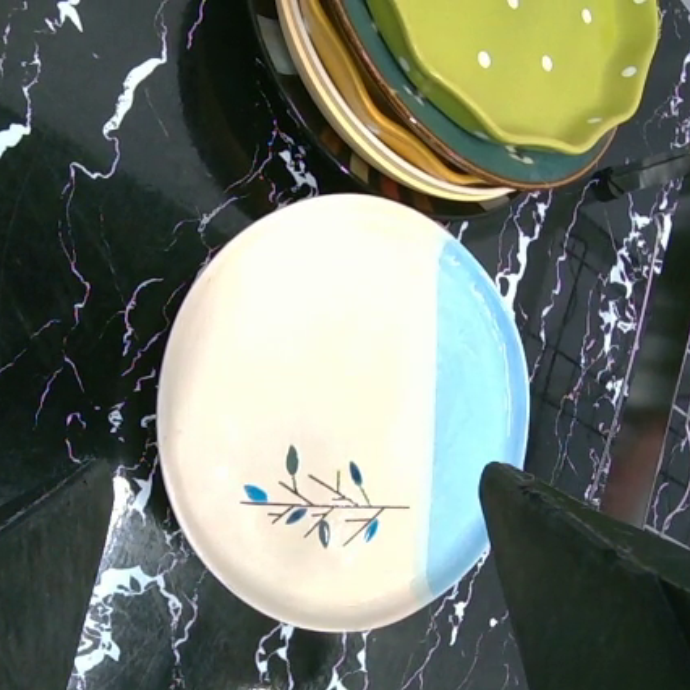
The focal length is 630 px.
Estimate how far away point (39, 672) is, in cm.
10.7
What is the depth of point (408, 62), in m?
0.266
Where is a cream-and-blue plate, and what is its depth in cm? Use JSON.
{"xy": [339, 413], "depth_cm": 30.4}
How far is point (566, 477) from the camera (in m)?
0.433
